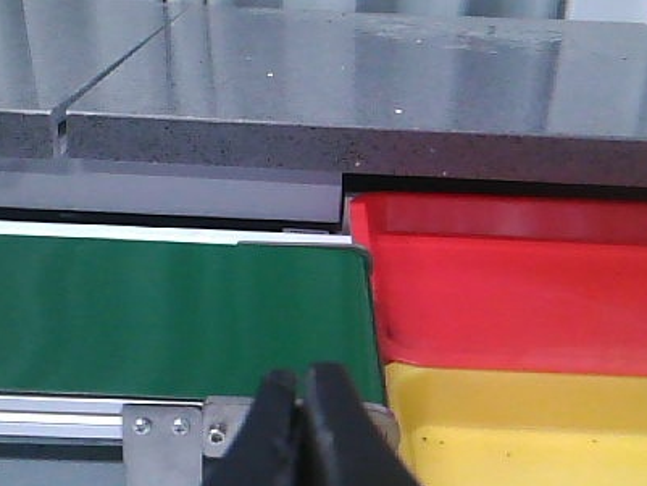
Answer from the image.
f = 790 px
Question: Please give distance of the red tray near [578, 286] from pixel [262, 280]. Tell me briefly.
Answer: Roughly 10.6 in in a straight line.

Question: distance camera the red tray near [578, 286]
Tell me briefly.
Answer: Roughly 23.1 in.

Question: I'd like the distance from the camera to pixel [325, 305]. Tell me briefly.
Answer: Approximately 16.0 in.

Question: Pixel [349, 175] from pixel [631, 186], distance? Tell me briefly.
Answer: 8.9 in

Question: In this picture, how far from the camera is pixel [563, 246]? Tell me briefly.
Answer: Close to 25.6 in.

